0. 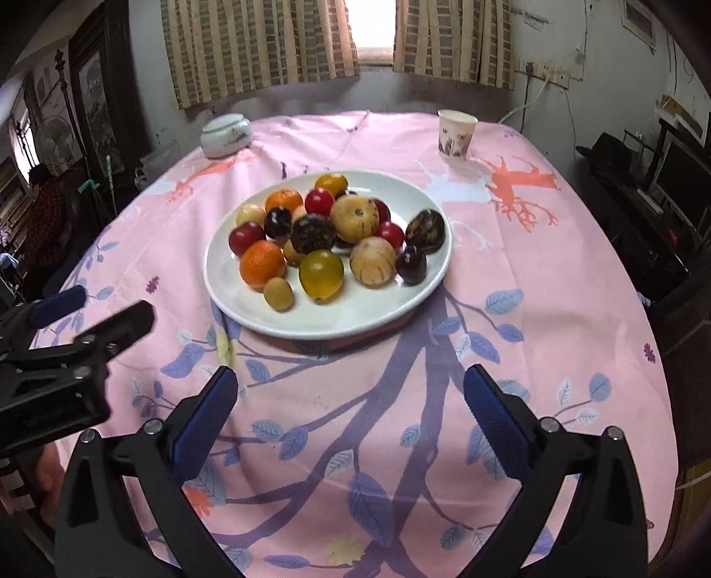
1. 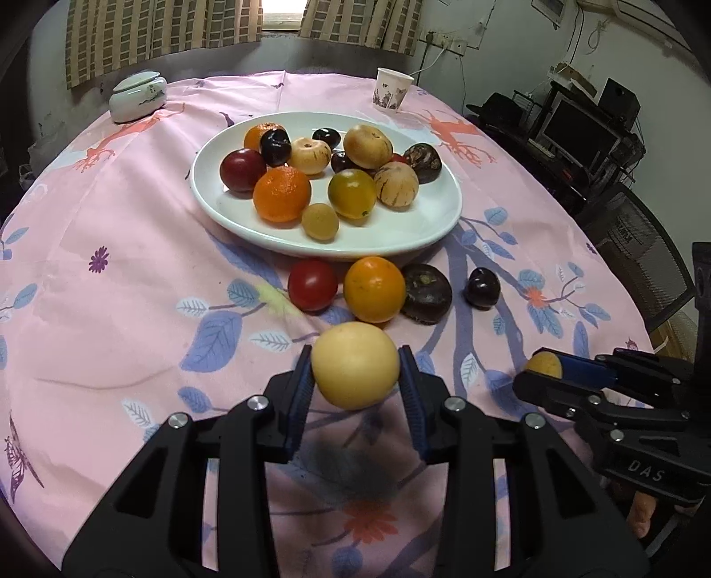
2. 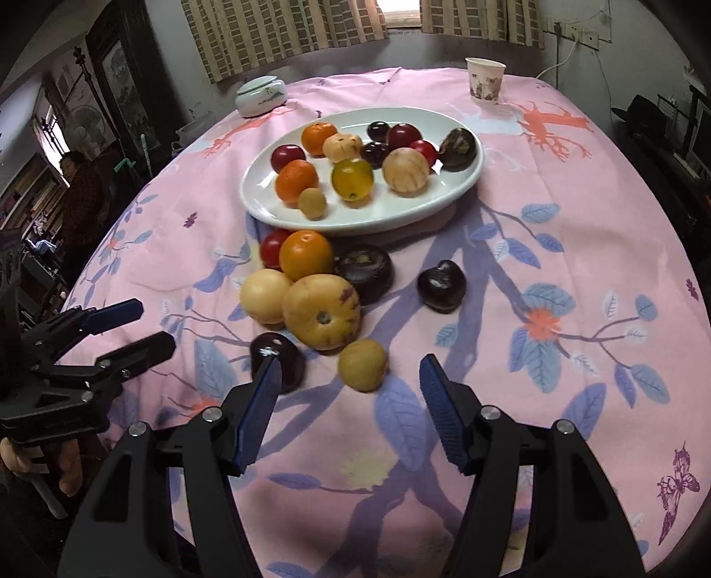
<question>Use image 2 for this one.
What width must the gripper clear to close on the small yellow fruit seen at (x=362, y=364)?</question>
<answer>0.027 metres</answer>
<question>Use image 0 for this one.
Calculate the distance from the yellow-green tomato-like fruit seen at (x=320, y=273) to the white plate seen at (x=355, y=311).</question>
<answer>0.043 metres</answer>
